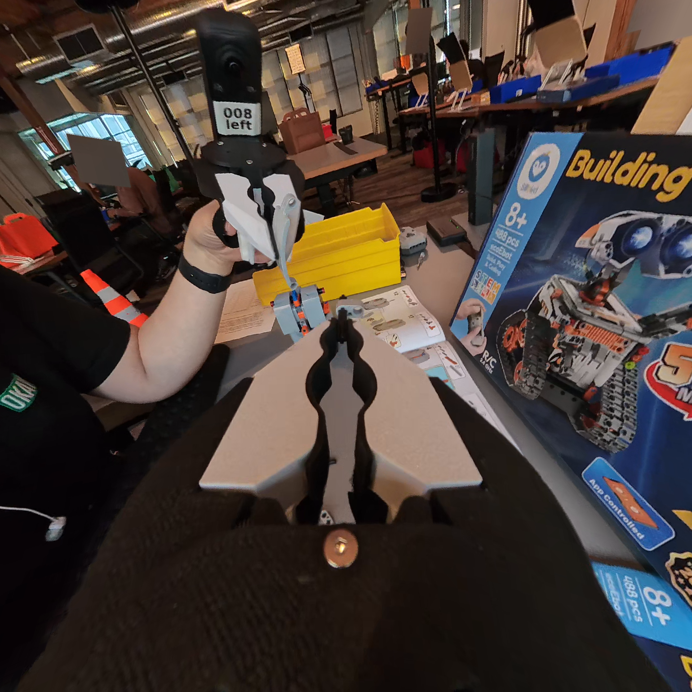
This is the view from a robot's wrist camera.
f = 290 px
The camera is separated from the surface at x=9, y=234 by 225.7 centimeters.
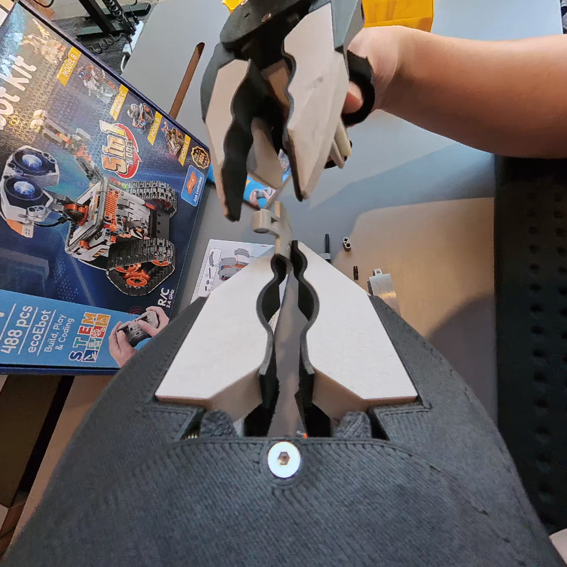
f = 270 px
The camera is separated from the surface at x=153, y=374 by 7.3 centimeters.
